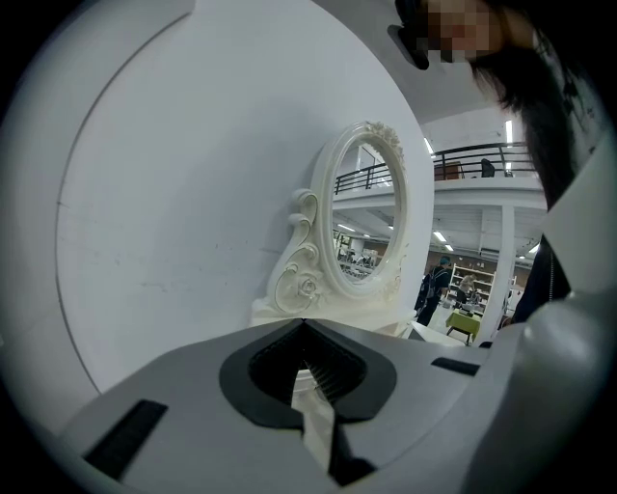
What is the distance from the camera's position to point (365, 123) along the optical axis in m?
0.40

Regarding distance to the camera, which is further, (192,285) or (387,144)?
(387,144)

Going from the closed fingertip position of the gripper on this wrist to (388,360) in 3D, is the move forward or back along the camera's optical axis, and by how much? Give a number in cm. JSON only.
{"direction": "back", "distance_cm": 5.8}

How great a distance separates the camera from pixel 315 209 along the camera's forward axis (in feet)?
1.14

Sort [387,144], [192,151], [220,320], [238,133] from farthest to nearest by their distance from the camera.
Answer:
[387,144], [220,320], [238,133], [192,151]

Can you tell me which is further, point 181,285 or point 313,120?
point 313,120

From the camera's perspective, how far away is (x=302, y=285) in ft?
1.15

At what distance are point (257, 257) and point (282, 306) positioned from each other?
0.455ft

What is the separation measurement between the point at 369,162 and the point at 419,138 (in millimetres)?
863

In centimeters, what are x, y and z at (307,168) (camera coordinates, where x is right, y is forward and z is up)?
(0.1, 38.7, 22.5)

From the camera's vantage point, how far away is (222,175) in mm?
289

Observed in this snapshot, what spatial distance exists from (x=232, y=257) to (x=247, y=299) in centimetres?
11.8

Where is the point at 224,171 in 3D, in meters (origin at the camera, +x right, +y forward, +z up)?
(-0.192, 0.289, 0.175)

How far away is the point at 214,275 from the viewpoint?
12.16 inches

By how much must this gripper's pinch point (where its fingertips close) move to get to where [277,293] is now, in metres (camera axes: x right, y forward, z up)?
(-0.078, 0.222, -0.059)

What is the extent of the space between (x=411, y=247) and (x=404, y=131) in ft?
2.36

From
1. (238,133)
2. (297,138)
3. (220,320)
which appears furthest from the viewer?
(297,138)

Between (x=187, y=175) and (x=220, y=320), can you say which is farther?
(x=220, y=320)

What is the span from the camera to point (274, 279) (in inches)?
13.39

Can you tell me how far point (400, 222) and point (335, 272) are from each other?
0.46m

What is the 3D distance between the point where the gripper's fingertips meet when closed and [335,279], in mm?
311

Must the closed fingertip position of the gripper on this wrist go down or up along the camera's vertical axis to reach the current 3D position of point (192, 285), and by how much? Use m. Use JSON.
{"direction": "down", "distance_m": 0.037}

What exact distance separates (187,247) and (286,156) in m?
0.34

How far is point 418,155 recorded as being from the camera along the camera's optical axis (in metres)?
0.77

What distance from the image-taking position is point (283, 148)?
347mm

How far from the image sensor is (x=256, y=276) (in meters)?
0.36

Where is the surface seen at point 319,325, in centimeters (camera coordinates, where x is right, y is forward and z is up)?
(0.9, 9.5, -5.6)
